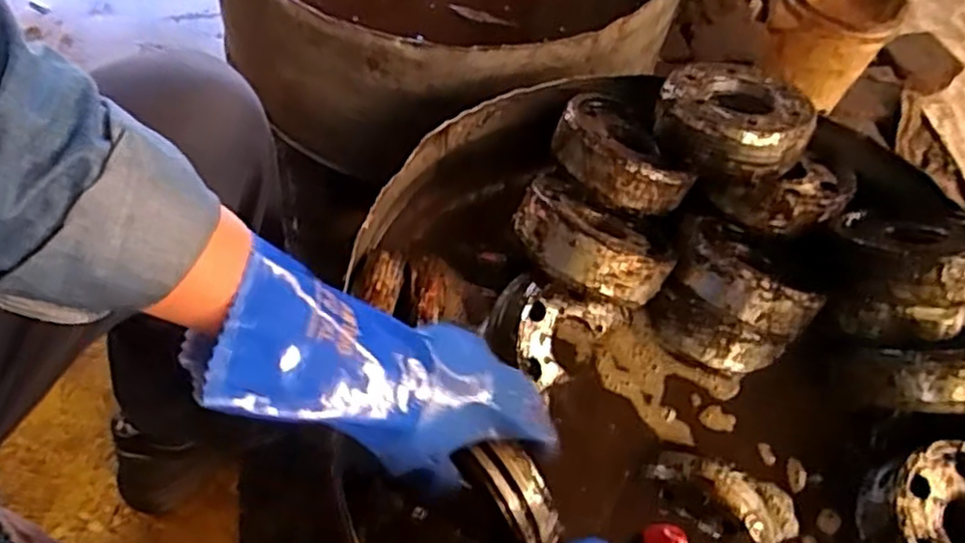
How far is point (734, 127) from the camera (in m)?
0.578
